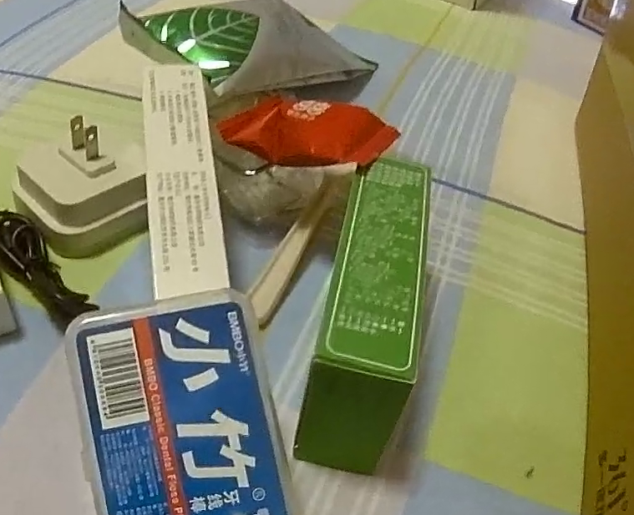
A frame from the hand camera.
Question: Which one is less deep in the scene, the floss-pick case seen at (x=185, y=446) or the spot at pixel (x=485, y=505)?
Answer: floss-pick case seen at (x=185, y=446)

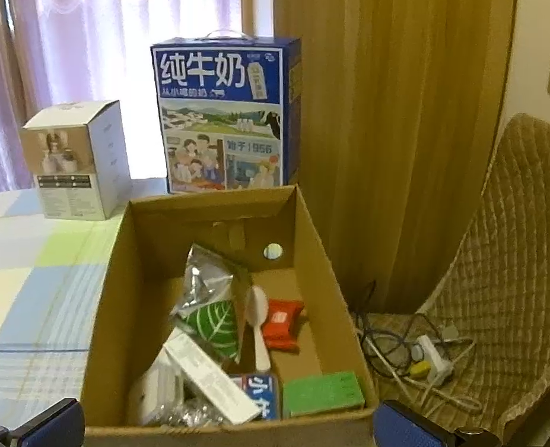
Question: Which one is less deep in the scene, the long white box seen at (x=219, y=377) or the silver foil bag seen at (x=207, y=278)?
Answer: long white box

